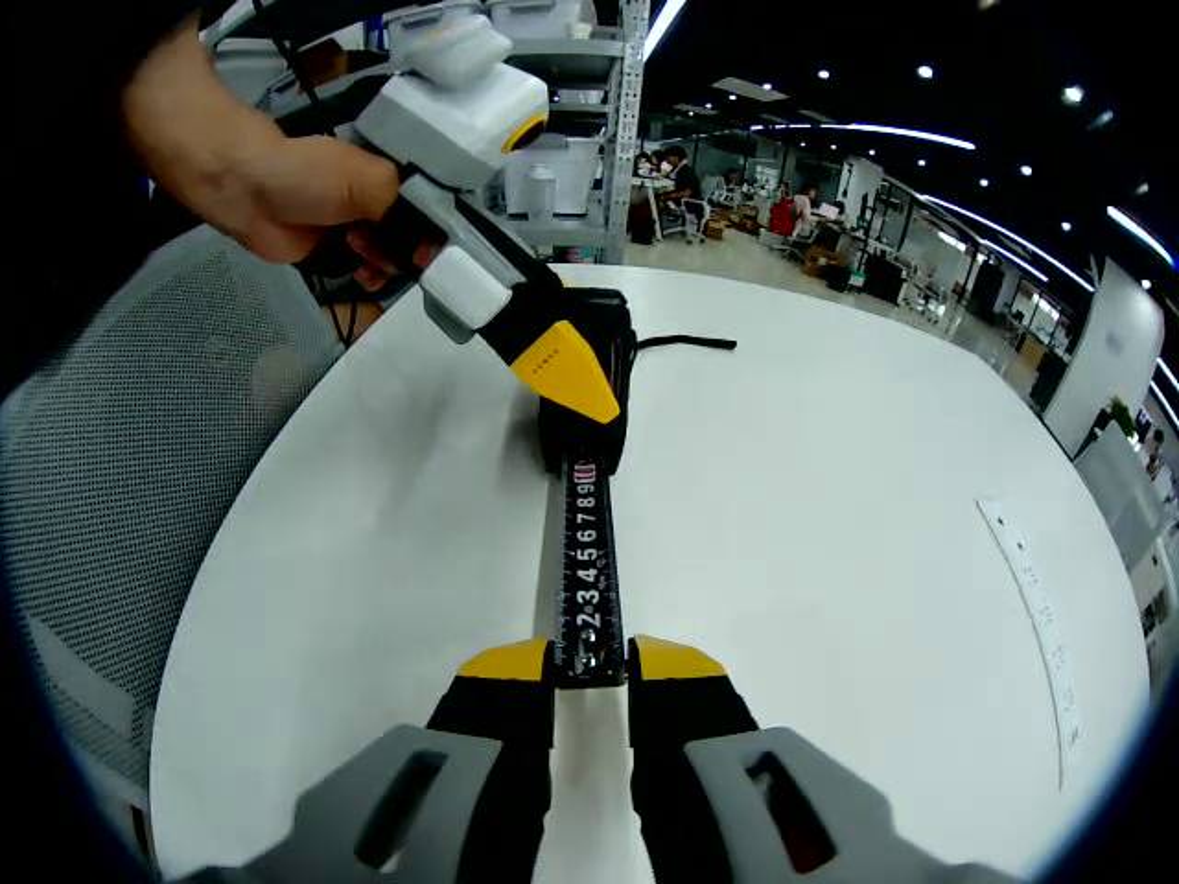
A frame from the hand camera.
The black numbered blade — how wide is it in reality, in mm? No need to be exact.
19 millimetres.
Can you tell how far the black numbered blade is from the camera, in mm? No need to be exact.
113 millimetres.
